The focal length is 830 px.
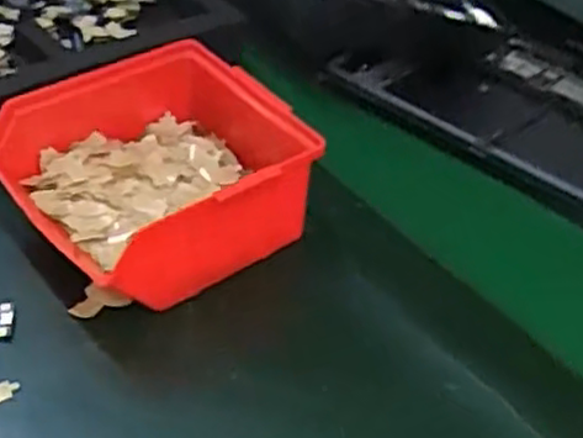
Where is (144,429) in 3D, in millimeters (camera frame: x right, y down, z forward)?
(-65, 93, 363)

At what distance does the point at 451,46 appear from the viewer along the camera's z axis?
607mm

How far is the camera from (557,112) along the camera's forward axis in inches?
22.88

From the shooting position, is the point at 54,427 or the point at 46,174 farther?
the point at 46,174

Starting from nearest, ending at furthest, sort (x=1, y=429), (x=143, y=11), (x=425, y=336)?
(x=1, y=429), (x=425, y=336), (x=143, y=11)

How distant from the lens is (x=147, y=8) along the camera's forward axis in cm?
59.2

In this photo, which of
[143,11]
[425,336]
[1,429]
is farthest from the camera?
[143,11]

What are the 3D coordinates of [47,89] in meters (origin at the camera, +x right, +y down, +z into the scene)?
(-0.125, -0.066, 0.436)

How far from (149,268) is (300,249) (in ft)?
0.308

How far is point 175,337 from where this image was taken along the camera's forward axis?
407mm

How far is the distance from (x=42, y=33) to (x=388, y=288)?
0.930 ft

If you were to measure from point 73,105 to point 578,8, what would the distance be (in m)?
0.830

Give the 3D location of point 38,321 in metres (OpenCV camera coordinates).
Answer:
(-0.124, 0.050, 0.407)

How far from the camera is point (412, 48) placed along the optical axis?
601 mm

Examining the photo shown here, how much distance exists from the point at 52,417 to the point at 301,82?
13.04 inches

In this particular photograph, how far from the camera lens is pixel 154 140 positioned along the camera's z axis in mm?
473

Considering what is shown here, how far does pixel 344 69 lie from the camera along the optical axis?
592mm

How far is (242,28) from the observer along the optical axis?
581 millimetres

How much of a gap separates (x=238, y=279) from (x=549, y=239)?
27.0 cm

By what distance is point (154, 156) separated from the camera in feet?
1.521

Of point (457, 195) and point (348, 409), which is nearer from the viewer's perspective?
point (348, 409)

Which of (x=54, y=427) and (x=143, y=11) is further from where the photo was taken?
(x=143, y=11)

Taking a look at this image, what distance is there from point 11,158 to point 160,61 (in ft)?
0.317
